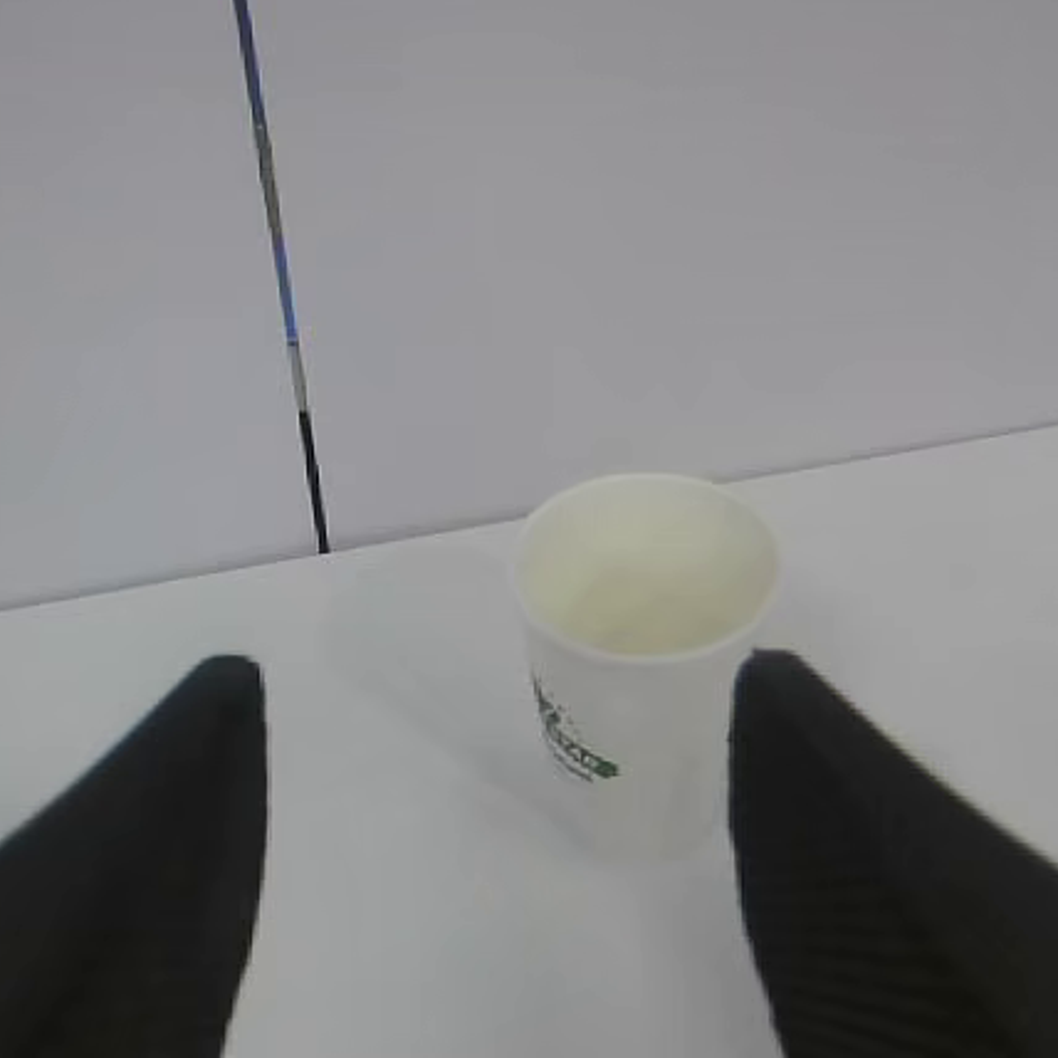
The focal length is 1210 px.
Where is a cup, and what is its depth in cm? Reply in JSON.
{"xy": [651, 663], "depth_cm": 34.8}
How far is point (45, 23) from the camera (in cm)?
41.1
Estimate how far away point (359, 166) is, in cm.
46.4
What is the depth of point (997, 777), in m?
0.450
